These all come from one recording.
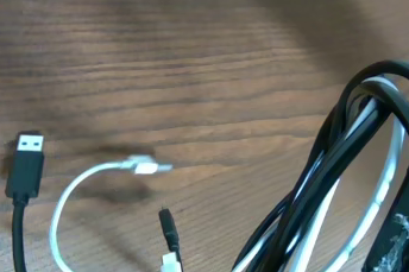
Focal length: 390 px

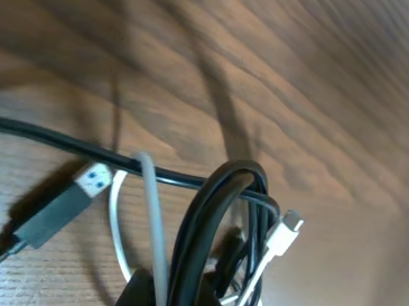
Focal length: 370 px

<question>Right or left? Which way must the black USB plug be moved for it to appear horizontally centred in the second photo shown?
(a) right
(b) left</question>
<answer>a</answer>
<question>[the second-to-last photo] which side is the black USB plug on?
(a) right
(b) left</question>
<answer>b</answer>
